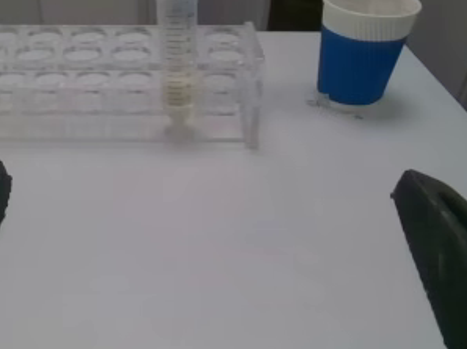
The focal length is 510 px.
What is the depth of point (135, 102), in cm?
40.1
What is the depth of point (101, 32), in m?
0.425
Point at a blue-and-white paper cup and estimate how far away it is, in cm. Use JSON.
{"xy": [359, 5], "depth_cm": 43.5}
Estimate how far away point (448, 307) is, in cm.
9.8
